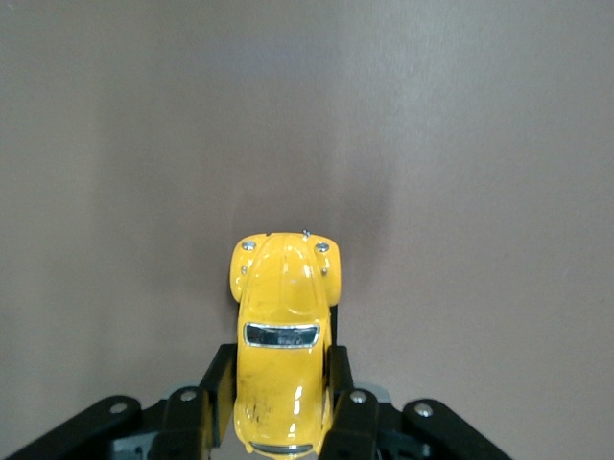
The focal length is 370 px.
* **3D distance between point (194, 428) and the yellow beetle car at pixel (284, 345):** 5.1 cm
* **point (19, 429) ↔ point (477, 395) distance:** 23.2 cm
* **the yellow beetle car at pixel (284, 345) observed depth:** 14.3 cm
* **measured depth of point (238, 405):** 14.3 cm
